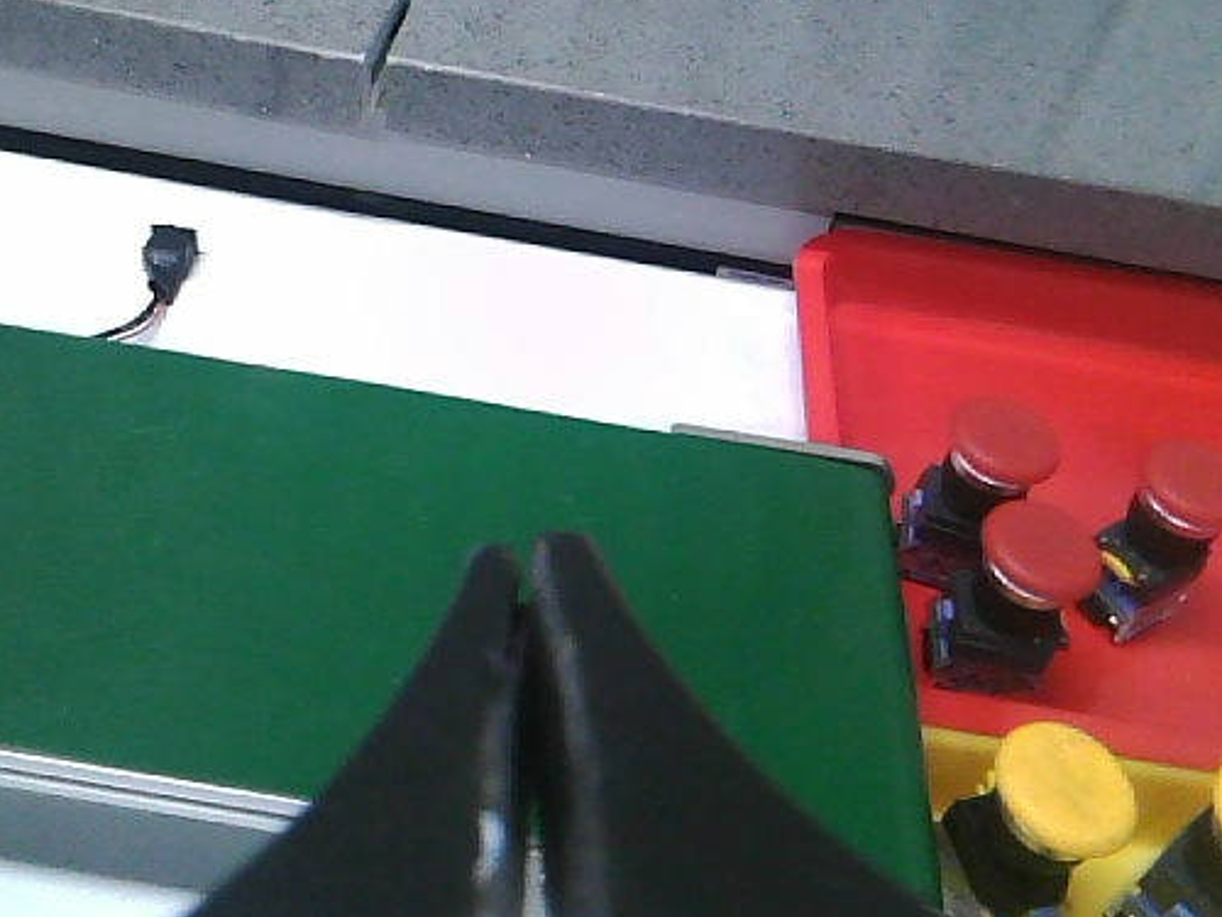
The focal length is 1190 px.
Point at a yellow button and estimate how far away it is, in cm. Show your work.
Location: (1066, 793)
Edges: (1002, 802), (1124, 778)
Span in the image = √((1124 - 1002)² + (802 - 778)²) = 124 px
Physical span ≈ 3.5 cm
Distance = focal length × physical span / span in the image = 1190 × 3.5 / 124 = 33.6 cm
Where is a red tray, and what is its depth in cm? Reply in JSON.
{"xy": [920, 324], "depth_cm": 55.8}
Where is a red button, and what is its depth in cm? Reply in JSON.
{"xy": [1196, 482], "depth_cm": 40.4}
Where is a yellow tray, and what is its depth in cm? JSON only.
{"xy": [1174, 793], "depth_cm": 37.6}
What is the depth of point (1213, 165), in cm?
51.8
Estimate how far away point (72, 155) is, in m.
0.596
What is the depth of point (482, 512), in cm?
37.7
